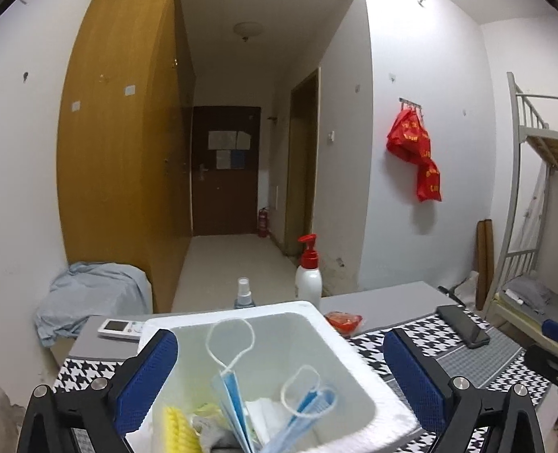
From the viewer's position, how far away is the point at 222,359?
21.4cm

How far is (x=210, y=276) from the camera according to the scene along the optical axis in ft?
7.796

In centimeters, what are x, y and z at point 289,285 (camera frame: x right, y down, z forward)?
(10.0, 55.3, 226.8)

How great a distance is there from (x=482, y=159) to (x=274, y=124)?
2757 millimetres

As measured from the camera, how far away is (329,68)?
173.5cm

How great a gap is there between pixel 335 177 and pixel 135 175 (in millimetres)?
1339

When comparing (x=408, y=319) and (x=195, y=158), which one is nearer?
(x=408, y=319)

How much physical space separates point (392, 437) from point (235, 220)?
3.883 m

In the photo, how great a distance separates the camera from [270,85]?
3.533m

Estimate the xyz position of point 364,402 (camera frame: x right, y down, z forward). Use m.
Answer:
(0.059, 0.117, 0.129)

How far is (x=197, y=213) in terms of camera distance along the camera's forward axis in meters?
3.713

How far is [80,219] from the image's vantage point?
109.0 cm

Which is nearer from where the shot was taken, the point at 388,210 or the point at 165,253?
the point at 388,210

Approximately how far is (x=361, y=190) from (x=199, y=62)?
2.868 meters

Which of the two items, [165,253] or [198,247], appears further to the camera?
[198,247]

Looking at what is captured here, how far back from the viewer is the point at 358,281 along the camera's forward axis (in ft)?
4.936

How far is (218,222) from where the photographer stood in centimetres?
383.0
